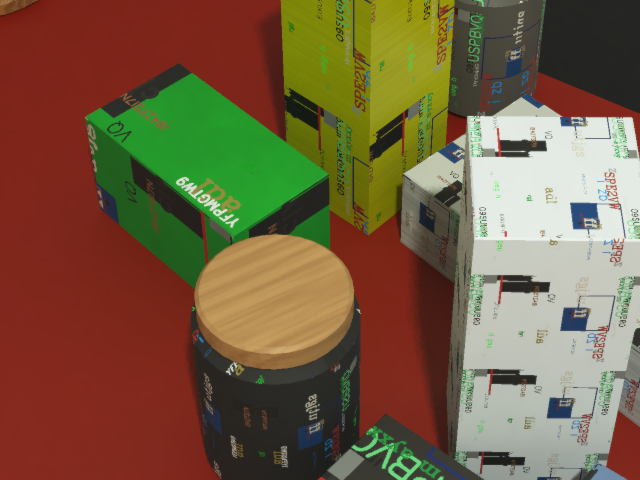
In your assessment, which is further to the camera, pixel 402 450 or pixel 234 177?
pixel 234 177

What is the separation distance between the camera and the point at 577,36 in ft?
4.67

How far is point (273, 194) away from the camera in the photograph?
0.81 metres

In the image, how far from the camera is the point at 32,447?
793 mm

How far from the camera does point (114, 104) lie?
86.4 centimetres

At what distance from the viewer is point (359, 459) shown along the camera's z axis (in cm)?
70.9

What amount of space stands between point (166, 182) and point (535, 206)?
25.6 cm

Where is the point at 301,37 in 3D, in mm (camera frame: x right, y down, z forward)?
(-10, -110, 831)

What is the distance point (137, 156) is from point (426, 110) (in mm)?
167

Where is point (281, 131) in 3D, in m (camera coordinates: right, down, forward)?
(-0.024, -0.068, 0.958)

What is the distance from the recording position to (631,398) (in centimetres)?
78.8

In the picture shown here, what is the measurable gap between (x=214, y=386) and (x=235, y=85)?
322 millimetres

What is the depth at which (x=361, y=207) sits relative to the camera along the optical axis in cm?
88.2

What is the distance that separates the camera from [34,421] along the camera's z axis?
2.640 ft

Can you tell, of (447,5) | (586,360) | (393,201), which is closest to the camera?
(586,360)

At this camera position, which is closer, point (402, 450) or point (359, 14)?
point (402, 450)
